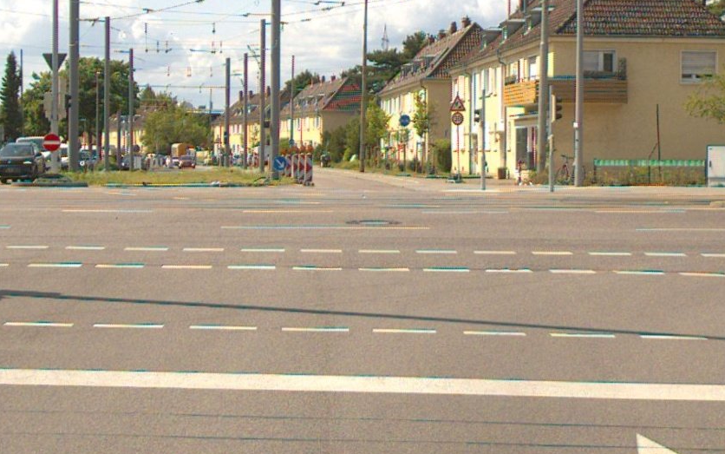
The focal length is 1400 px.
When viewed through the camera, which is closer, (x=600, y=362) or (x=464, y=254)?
(x=600, y=362)

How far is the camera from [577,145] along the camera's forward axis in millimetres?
53155

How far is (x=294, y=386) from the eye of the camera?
8.60 meters

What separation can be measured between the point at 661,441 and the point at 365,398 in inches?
69.9

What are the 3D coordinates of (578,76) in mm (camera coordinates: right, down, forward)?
(8264, -5461, 52991)

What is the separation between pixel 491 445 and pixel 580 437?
0.50 m

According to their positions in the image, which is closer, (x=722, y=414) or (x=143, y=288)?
(x=722, y=414)

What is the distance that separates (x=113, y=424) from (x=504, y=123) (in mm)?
66609

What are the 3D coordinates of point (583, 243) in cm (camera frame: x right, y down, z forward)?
(286, 20, 1811)

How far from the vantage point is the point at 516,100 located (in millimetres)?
65397

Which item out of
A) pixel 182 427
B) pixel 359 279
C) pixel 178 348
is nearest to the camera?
pixel 182 427

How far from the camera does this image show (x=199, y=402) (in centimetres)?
807

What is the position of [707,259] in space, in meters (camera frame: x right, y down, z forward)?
(4.08, 0.37, 16.52)

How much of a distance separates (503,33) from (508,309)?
67.2 metres

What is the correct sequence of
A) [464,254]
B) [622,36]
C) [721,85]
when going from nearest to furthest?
[464,254] < [721,85] < [622,36]

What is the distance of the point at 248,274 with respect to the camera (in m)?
14.5

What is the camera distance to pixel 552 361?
31.9ft

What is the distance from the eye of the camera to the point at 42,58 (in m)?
49.4

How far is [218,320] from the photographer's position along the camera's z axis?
11243mm

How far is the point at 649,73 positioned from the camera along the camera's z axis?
63071 millimetres

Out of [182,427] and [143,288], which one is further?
[143,288]

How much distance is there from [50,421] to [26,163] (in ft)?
171

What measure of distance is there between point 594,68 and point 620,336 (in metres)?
53.0
